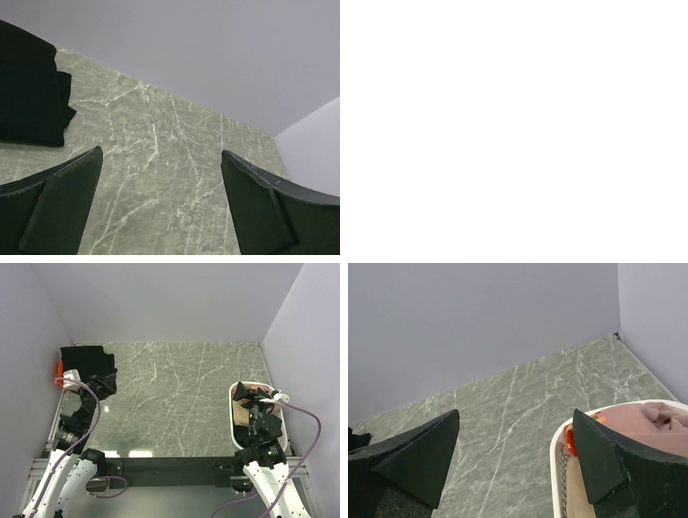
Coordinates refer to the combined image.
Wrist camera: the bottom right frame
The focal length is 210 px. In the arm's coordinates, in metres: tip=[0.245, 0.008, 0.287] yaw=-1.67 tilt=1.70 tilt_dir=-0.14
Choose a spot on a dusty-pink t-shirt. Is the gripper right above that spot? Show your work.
Dusty-pink t-shirt: pixel (637, 422)
Spot straight below the gripper: (571, 508)
Error right in the picture ≈ 0.105 m
Error up in the picture ≈ 0.062 m
Picture right, in the arm's axes = (cos(yaw), sin(yaw)) = (cos(-1.67), sin(-1.67)) = (-0.099, -0.995)
Picture up, in the arm's axes = (-sin(yaw), cos(yaw)) = (0.995, -0.099)
Move = error right × picture right + error up × picture up = 0.105 × (-0.099, -0.995) + 0.062 × (0.995, -0.099) = (0.051, -0.111) m
Goal = tip + move = (0.245, 0.008) + (0.051, -0.111) = (0.296, -0.103) m
Distance to move = √(0.051² + (-0.111)²) = 0.122 m
Lined up (within 0.02 m)? 0.122 ≥ 0.02, so no
